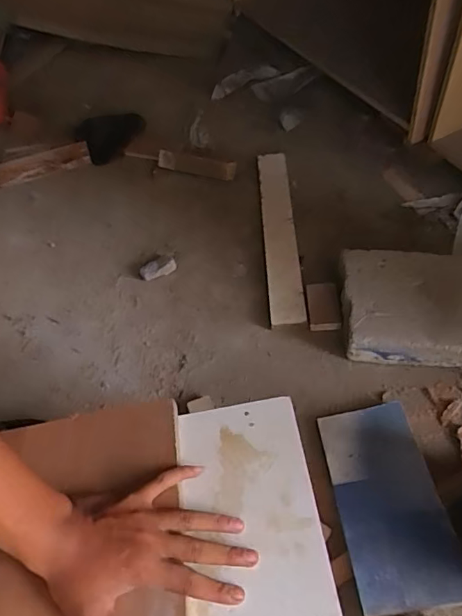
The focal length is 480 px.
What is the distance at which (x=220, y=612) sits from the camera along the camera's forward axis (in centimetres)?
39.9

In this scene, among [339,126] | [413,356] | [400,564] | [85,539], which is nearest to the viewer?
[85,539]

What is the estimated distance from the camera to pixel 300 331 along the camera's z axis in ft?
2.854

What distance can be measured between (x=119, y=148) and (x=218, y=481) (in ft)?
3.548

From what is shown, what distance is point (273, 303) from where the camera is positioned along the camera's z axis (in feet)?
2.964

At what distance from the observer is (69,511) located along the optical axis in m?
0.405

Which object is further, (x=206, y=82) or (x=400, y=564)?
(x=206, y=82)

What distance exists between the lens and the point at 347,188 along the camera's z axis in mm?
1118

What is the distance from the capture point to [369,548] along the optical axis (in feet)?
2.036

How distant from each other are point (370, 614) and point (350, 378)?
341 mm

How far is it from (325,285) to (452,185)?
1.323 ft

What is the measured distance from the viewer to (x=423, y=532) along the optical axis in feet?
2.033

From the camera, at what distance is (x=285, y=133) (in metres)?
1.265

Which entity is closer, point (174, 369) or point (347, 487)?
point (347, 487)

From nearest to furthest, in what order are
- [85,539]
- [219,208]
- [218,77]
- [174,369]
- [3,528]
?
[3,528], [85,539], [174,369], [219,208], [218,77]

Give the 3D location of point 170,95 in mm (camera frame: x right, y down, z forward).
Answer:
(-175, -617, 1407)

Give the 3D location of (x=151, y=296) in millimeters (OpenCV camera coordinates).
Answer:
(-161, -23, 984)

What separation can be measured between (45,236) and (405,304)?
805 millimetres

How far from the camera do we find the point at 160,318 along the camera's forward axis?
947 mm

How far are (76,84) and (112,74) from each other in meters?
0.115

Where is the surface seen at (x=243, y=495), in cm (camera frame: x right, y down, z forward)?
(1.2, 17.6, 45.7)

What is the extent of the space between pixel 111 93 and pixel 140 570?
4.546ft

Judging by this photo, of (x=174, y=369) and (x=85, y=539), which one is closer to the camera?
(x=85, y=539)
